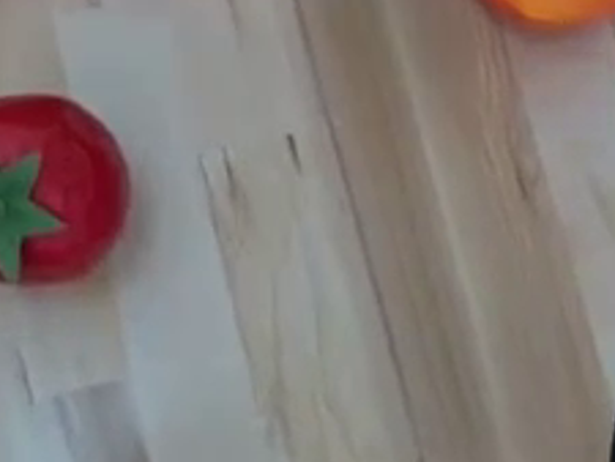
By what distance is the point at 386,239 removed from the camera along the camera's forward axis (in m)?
0.346

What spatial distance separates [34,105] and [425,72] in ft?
0.512

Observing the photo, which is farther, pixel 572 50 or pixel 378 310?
pixel 572 50

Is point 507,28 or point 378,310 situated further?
point 507,28

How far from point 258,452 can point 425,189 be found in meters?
0.119

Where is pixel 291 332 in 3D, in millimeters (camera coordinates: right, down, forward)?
(-7, 39, 335)

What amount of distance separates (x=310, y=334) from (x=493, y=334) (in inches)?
2.73

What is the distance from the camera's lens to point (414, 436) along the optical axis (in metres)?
0.331

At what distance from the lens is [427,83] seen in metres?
0.361

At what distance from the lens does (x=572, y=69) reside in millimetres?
368

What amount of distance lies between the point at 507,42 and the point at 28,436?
0.242 meters

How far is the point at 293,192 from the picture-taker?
0.346 meters

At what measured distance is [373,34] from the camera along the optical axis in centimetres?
36.3

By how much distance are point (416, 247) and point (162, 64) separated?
12.3cm

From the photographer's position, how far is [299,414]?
12.95 inches

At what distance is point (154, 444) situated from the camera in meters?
0.322

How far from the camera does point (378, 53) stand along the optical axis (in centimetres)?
36.1

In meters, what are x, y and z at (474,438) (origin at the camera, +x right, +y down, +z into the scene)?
(0.061, 0.078, 0.333)

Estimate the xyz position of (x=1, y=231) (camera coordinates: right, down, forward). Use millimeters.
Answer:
(-98, 0, 277)

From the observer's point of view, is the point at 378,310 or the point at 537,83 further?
the point at 537,83

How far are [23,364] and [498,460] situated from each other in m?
0.181
